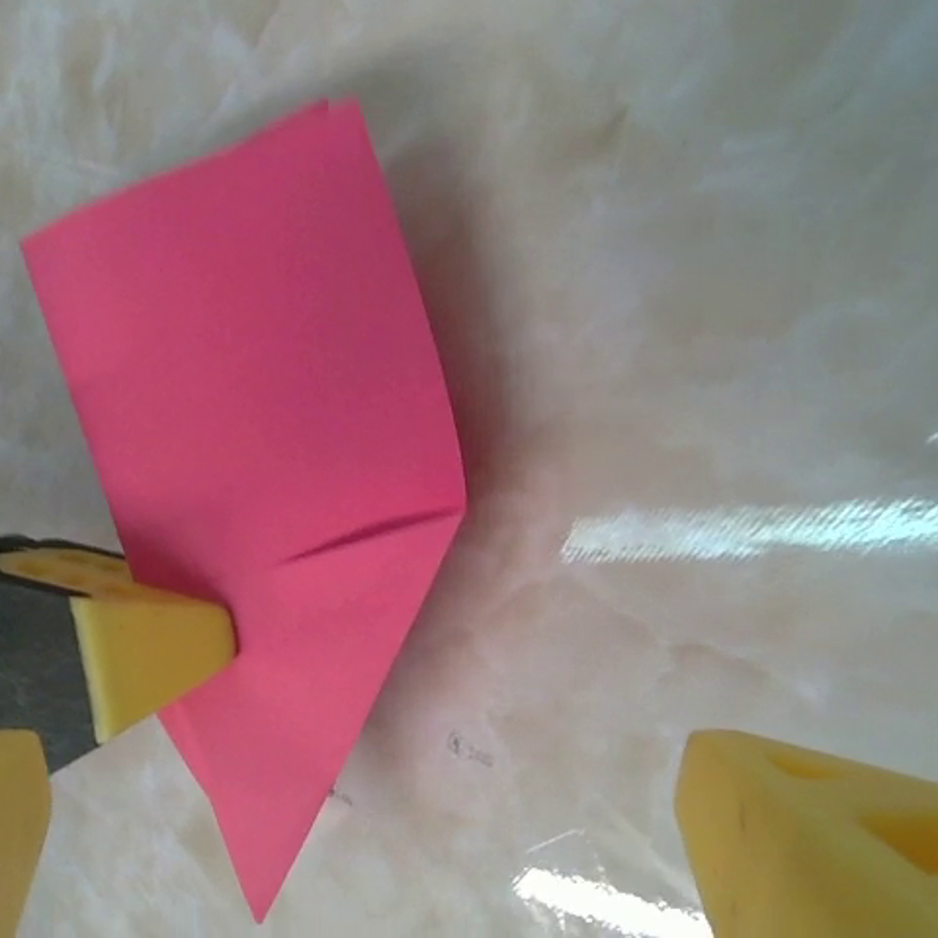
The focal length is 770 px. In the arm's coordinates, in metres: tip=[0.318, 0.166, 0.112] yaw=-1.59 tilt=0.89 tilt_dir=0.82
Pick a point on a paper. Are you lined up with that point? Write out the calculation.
Paper: pixel (231, 301)
Going straight down, the gripper lands at: (662, 675)
Offset right in the image ≈ -0.070 m
Offset up in the image ≈ 0.083 m
Image right, in the arm's axes = (cos(yaw), sin(yaw)) = (cos(-1.59), sin(-1.59)) = (-0.019, -1.000)
Image up, in the arm's axes = (-sin(yaw), cos(yaw)) = (1.000, -0.019)
Move = offset right × image right + offset up × image up = -0.070 × (-0.019, -1.000) + 0.083 × (1.000, -0.019) = (0.084, 0.068) m
Target = tip + move = (0.318, 0.166) + (0.084, 0.068) = (0.402, 0.234) m
Length of the move = √(0.084² + 0.068²) = 0.108 m
Lined up (within 0.02 m)? 0.108 ≥ 0.02, so no
